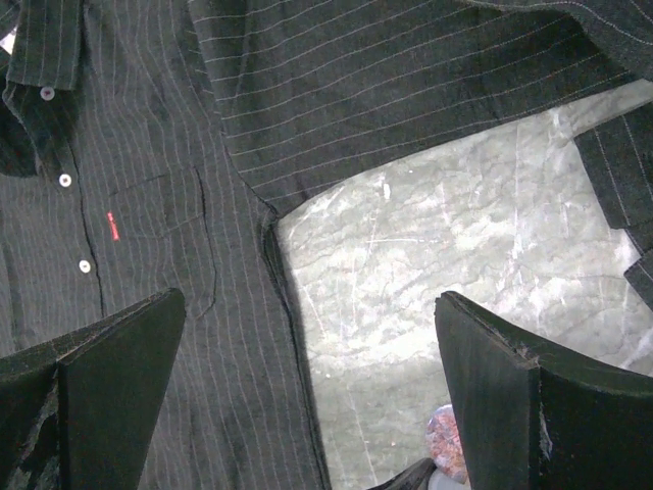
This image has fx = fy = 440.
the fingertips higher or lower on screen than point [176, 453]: higher
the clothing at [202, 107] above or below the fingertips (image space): above
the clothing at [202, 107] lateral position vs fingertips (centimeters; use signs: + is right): -8.3
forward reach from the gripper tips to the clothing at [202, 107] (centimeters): 19.2
